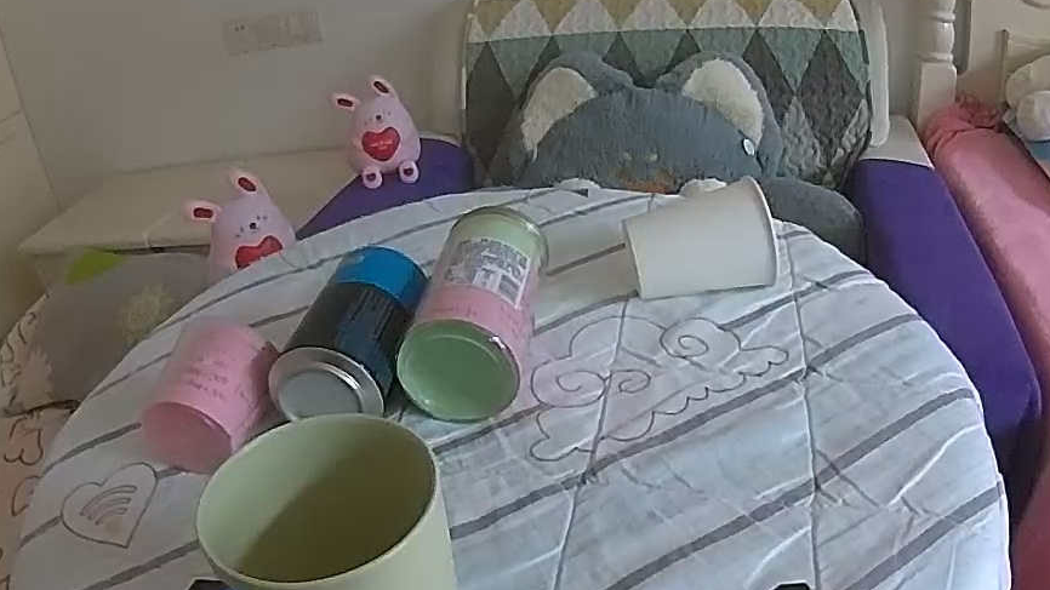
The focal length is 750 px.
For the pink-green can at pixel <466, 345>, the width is 59 millimetres.
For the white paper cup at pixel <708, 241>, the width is 61 millimetres.
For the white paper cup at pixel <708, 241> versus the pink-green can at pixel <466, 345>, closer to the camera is the pink-green can.
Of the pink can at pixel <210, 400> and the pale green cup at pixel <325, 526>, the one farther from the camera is the pink can.
